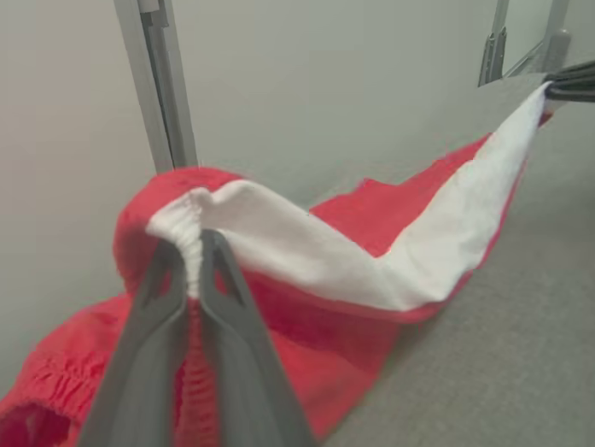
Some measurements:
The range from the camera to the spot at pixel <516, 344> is 21.1 centimeters.
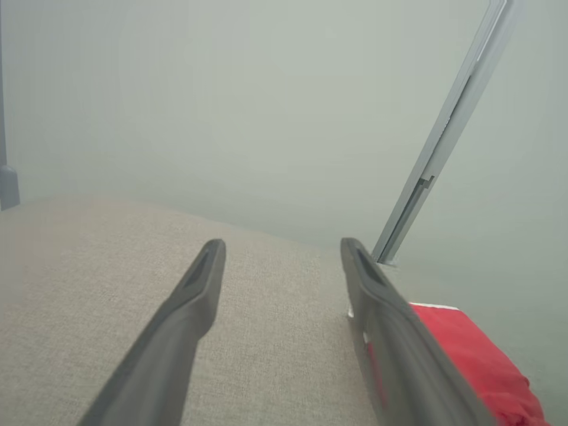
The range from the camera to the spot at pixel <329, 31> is 58.6 centimeters.
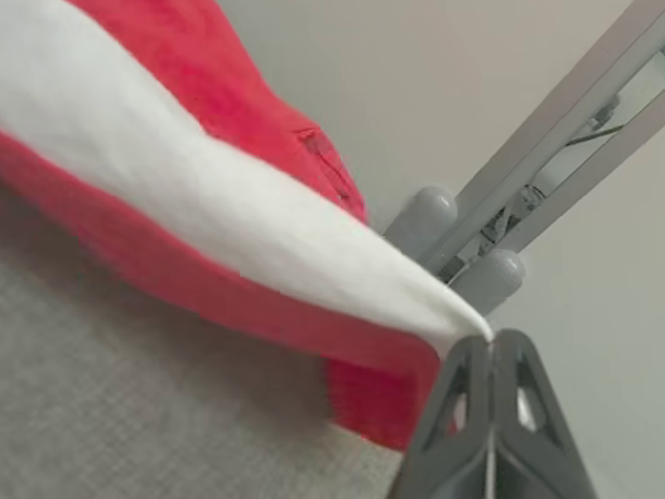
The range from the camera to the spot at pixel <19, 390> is 15.3 centimeters.
